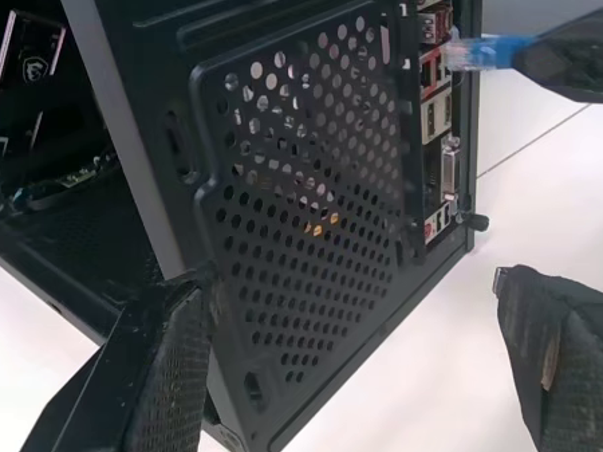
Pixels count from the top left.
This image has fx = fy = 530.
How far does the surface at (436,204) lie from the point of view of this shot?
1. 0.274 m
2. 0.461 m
1

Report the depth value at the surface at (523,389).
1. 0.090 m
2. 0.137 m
1

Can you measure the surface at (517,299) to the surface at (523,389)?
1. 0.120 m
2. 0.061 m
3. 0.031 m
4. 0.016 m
4

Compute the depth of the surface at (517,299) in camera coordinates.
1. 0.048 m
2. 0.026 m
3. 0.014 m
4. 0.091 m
4

